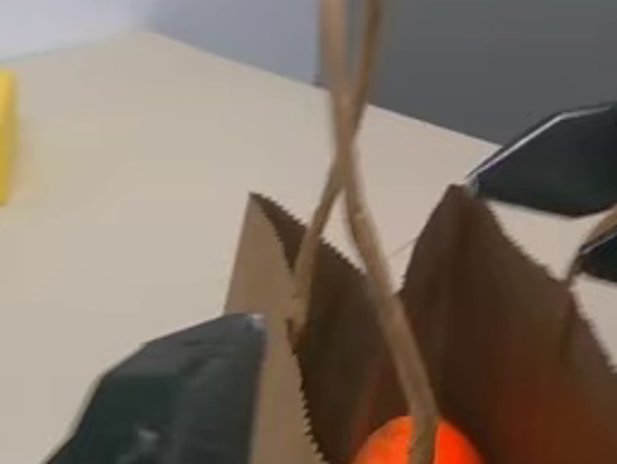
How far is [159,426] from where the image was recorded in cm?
7.3

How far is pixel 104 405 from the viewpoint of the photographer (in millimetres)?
79

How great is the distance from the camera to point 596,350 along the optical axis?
153 mm

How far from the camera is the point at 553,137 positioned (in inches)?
8.49

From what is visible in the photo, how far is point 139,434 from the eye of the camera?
7.3cm

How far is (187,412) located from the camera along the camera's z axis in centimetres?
7.6
